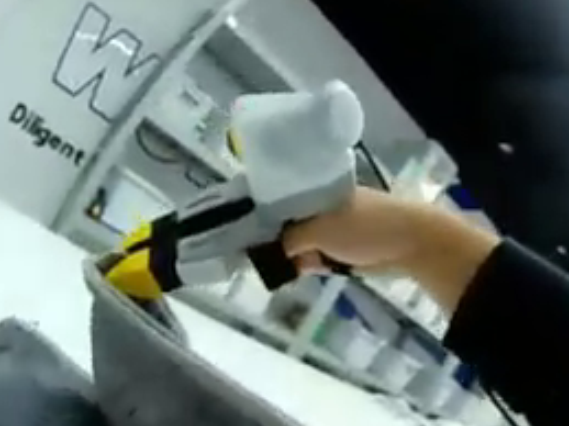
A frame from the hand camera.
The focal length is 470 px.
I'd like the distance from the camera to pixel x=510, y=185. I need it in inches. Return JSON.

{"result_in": 151.5}

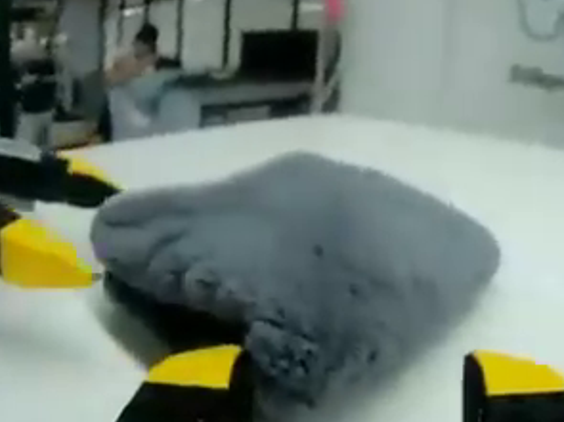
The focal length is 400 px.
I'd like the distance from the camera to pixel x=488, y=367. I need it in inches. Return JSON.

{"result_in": 3.4}

